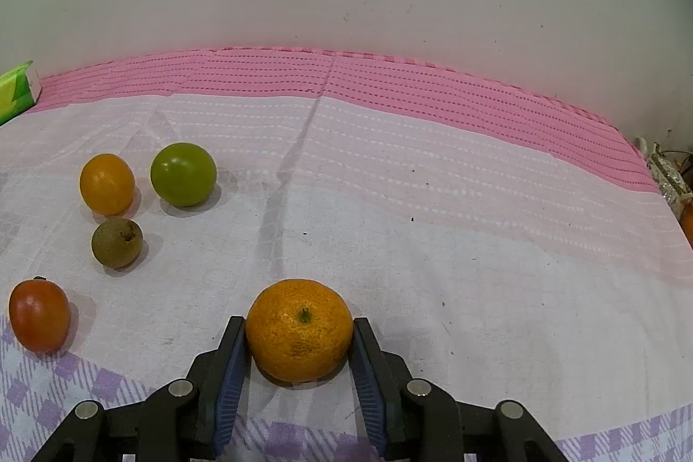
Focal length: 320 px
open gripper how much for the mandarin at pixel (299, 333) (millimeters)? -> Around 37 millimeters.
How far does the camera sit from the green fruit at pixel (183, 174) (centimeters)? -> Around 15.6 centimeters.
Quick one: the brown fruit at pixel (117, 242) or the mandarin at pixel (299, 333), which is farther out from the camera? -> The brown fruit.
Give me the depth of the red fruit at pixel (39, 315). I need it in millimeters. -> Around 102 millimeters.
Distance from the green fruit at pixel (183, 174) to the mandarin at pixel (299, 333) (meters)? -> Around 0.103 meters.
